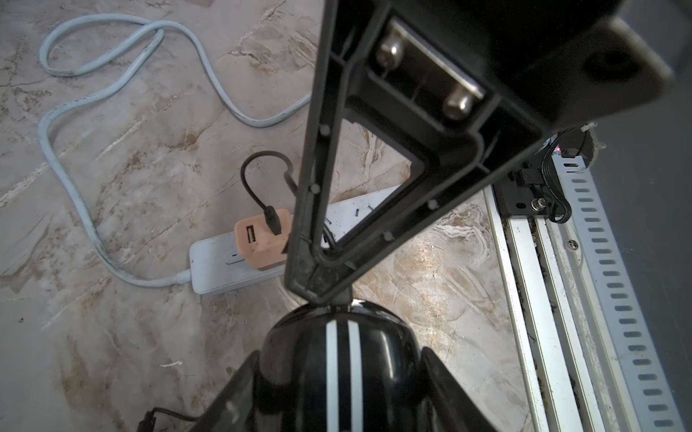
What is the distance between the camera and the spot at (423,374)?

7.4 cm

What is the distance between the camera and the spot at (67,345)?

20.7 cm

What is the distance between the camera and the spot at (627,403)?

21.0 cm

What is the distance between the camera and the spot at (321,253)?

7.4 cm

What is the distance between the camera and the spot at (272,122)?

27.9 cm

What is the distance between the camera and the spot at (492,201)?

26.2 cm

